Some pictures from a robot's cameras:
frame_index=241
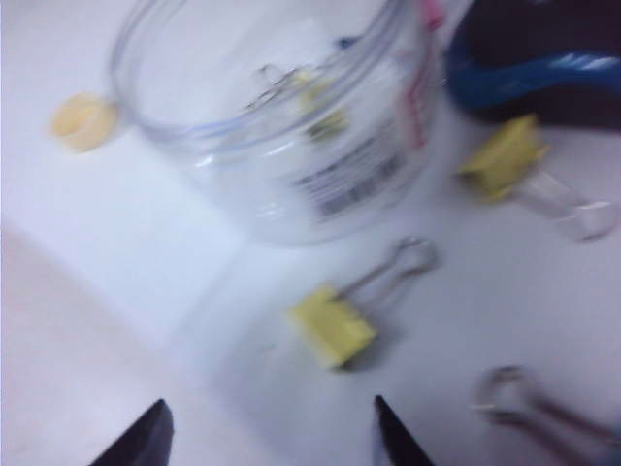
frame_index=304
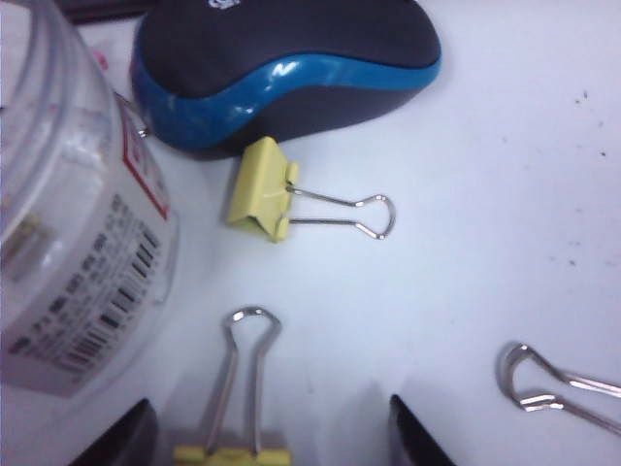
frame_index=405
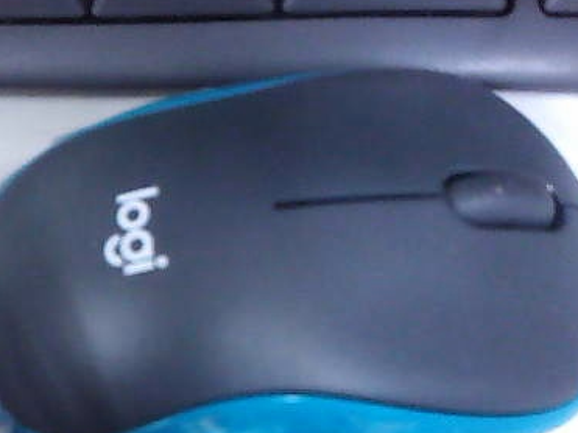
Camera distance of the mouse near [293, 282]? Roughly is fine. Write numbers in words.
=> Eight centimetres
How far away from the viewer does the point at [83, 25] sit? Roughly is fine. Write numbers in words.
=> Thirteen centimetres
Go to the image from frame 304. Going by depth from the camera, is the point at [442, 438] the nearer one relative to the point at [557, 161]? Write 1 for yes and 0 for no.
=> 1
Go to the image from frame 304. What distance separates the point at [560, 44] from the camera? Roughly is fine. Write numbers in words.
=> Seventeen centimetres
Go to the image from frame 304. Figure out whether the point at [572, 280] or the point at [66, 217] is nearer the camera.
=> The point at [66, 217]
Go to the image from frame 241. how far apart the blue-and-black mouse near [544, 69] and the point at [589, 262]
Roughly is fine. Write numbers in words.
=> Six centimetres
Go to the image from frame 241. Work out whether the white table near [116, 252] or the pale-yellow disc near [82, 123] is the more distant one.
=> The pale-yellow disc
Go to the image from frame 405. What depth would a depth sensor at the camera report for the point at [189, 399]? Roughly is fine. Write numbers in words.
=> Eight centimetres
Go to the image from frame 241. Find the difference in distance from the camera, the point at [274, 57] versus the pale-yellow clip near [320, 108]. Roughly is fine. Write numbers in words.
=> Eleven centimetres
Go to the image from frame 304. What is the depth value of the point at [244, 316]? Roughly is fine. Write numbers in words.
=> Twelve centimetres
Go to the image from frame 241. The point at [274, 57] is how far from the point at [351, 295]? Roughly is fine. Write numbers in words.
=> Fourteen centimetres
